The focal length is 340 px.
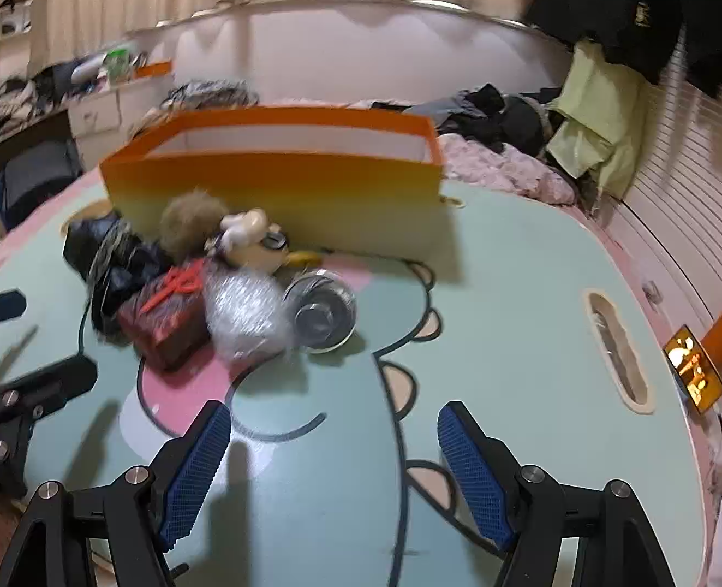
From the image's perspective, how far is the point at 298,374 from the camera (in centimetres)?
14.0

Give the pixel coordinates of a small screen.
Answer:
(693, 372)

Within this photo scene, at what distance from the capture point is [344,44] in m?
1.09

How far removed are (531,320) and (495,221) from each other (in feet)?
0.36

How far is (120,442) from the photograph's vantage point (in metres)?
0.10

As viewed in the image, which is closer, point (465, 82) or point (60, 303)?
point (60, 303)

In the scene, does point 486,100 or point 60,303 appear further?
point 486,100

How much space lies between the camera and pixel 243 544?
0.08 m

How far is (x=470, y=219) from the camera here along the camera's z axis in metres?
0.26

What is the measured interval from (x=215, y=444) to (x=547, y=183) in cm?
99.9

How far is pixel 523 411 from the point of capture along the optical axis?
13.3 centimetres

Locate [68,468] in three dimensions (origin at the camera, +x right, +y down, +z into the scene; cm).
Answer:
(-12.3, 7.3, 8.7)

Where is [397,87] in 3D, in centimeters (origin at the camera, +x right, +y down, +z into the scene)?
(16.2, -83.7, 117.4)

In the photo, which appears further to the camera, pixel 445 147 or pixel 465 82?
pixel 465 82

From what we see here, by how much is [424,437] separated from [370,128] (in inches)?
9.40

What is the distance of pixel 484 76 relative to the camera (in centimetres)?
107.5

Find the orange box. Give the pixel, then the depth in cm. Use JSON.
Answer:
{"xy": [280, 171], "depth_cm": 17.0}

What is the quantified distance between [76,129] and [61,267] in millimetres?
1531

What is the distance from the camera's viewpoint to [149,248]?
15.3 centimetres
